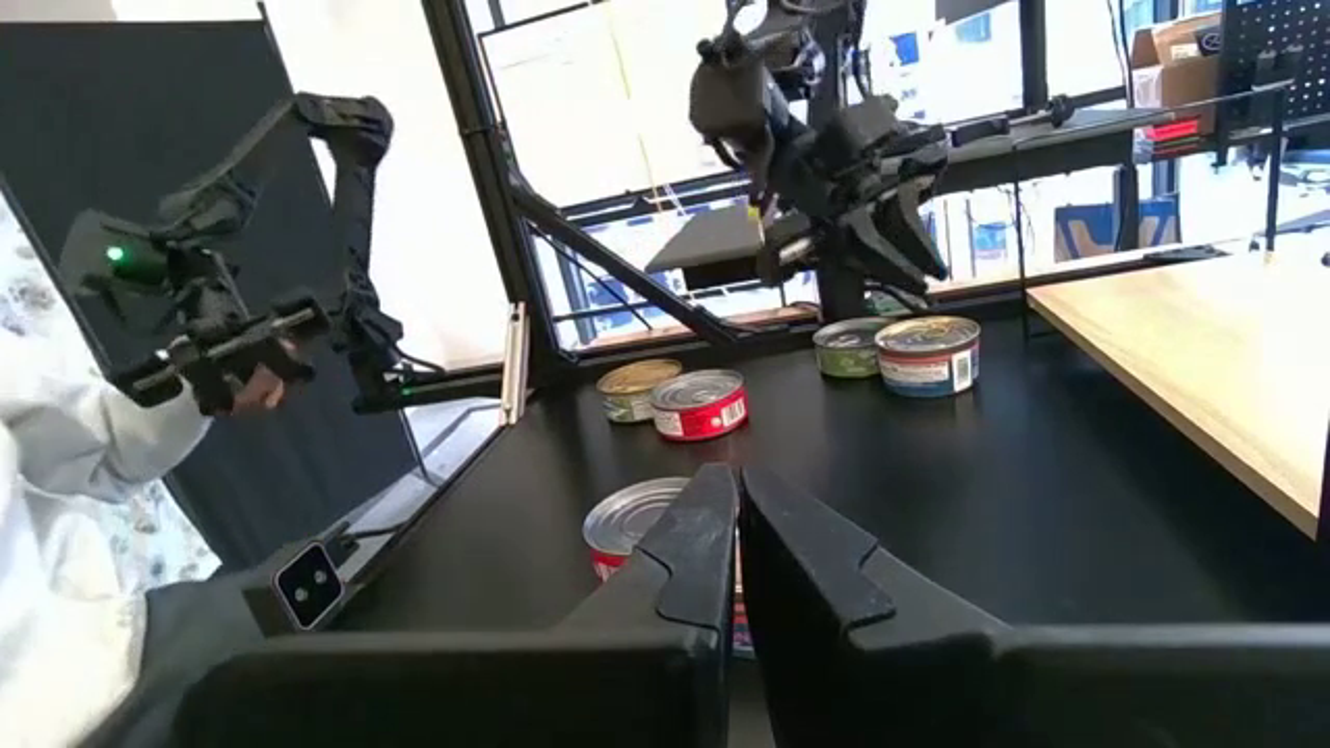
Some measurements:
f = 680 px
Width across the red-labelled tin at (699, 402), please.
7.7 cm
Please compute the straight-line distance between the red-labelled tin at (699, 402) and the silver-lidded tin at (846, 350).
15.2 cm
